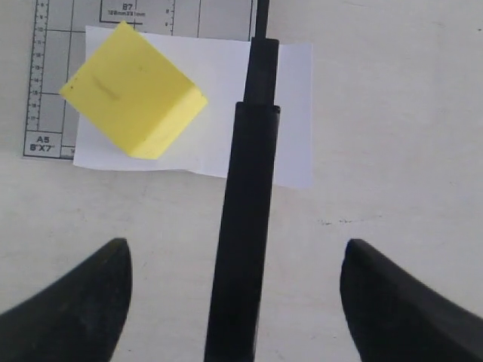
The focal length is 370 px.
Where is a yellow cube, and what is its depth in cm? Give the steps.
Location: (132, 90)
Endpoints: (91, 57), (178, 135)
Size in the image = √((178 - 91)² + (135 - 57)²) = 117 px
Actual size ≈ 7.7 cm
Depth = focal length × actual size / size in the image = 370 × 7.7 / 117 = 24.4 cm
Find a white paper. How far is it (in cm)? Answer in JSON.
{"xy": [294, 113], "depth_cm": 28.0}
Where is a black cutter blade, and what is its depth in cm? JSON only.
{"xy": [249, 227], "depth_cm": 14.3}
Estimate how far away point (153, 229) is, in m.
0.325
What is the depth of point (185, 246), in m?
0.322
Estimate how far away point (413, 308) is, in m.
0.079
